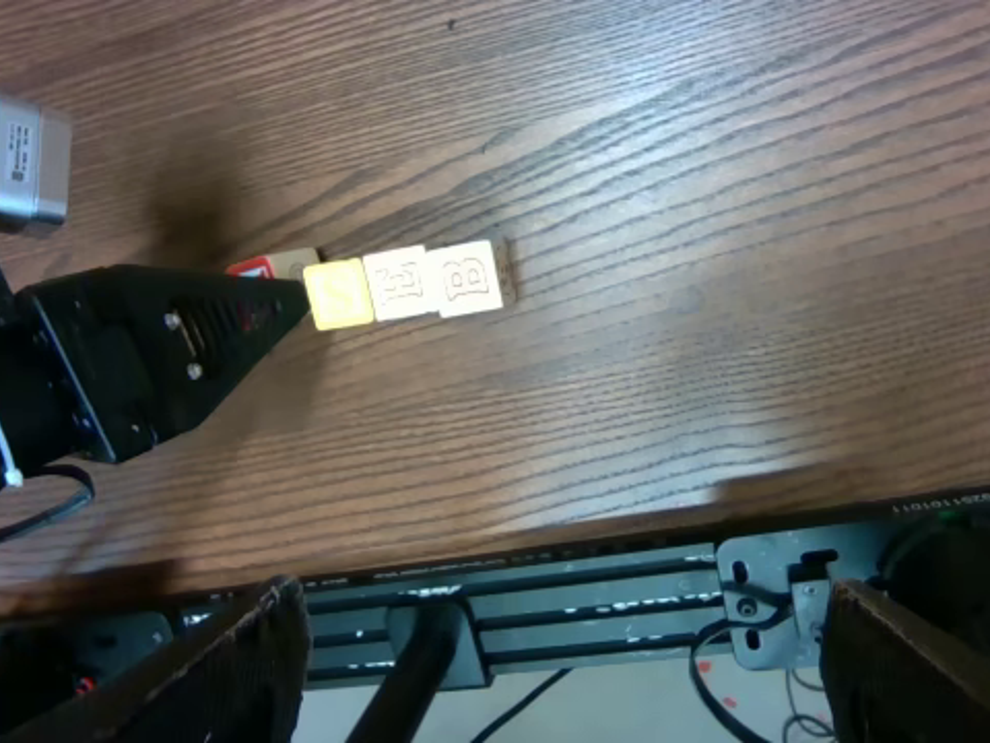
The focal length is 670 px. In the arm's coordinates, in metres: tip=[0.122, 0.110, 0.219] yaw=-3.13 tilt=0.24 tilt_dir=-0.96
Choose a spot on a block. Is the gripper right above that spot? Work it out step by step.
Block: at (335, 279)
Where the gripper would land: (631, 333)
Gap right in the picture ≈ -0.134 m
Gap up in the picture ≈ 0.026 m
Picture right, in the arm's axes = (cos(yaw), sin(yaw)) = (cos(-3.13), sin(-3.13)) = (-1.000, -0.012)
Picture up, in the arm's axes = (-sin(yaw), cos(yaw)) = (0.012, -1.000)
Move = gap right × picture right + gap up × picture up = -0.134 × (-1.000, -0.012) + 0.026 × (0.012, -1.000) = (0.134, -0.024) m
Goal = tip + move = (0.122, 0.110) + (0.134, -0.024) = (0.256, 0.086) m
Distance to move = √(0.134² + (-0.024)²) = 0.136 m
Lined up (within 0.02 m)? 0.136 ≥ 0.02, so no
